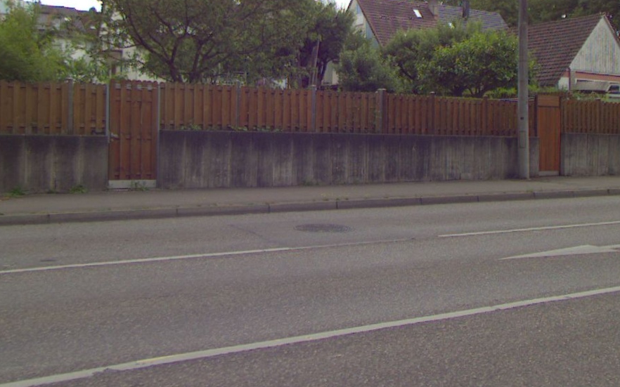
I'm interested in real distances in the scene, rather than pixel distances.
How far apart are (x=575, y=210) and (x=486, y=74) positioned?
52.3ft

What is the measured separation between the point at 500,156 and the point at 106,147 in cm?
1045

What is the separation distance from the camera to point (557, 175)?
58.8ft

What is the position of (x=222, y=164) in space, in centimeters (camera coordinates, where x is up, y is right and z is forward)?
(58, -181, 1425)

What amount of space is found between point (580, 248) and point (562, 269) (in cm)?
132

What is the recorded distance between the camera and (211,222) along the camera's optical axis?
988 centimetres

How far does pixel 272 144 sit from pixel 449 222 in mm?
5517

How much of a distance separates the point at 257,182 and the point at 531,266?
8133 millimetres

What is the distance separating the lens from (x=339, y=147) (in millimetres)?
15773

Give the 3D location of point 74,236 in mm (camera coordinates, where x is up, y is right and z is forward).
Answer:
(-494, -2889, 8532)

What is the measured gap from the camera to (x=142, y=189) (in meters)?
12.8

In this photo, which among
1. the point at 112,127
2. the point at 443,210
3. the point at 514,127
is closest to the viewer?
the point at 443,210

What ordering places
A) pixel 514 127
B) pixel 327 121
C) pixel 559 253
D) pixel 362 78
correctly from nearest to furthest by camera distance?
pixel 559 253
pixel 327 121
pixel 514 127
pixel 362 78

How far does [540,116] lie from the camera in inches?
764

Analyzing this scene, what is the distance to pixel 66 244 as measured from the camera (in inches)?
313

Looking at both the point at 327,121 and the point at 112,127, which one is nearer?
the point at 112,127

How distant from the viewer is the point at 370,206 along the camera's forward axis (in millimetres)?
12094

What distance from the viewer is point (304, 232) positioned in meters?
9.14

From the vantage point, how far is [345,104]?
52.5ft

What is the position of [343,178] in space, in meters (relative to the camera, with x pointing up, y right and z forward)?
(0.34, 0.76, 15.88)

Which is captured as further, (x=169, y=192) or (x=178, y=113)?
(x=178, y=113)

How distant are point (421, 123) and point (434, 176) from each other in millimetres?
1341
